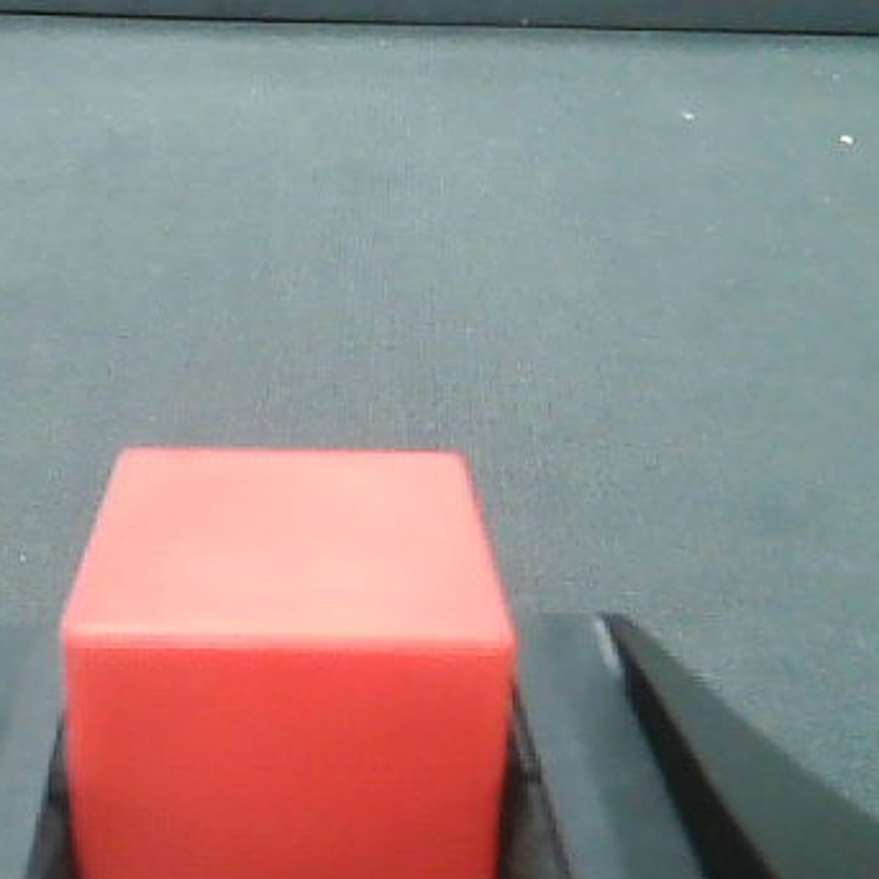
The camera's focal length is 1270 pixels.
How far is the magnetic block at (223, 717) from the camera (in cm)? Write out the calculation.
Real size ≈ 3.5 cm
Edges: (61, 716), (512, 721)
Size in the image = √((512 − 61)² + (721 − 716)²) = 451 px
Depth = focal length × real size / size in the image = 1270 × 3.5 / 451 = 9.9 cm
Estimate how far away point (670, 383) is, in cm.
54.5
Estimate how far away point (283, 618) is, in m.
0.096
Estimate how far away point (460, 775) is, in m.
0.103
